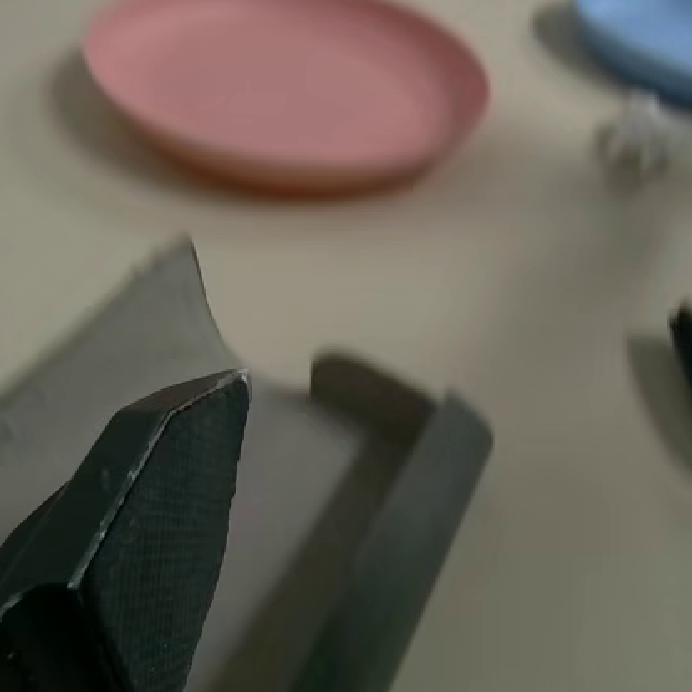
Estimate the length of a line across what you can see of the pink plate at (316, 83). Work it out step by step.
Physical size ≈ 17.9 cm
Edges: (97, 83), (487, 83)
Apparent size = 487 - 97 = 390 px
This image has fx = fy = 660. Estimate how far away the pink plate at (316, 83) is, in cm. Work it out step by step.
Depth = focal length * physical size / apparent size = 660 * 17.9 / 390 = 30.3 cm
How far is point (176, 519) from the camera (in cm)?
7.3
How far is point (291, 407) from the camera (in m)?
0.193
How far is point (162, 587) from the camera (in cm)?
6.9
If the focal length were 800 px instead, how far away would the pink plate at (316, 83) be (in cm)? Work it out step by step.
Depth = focal length * physical size / apparent size = 800 * 17.9 / 390 = 36.7 cm
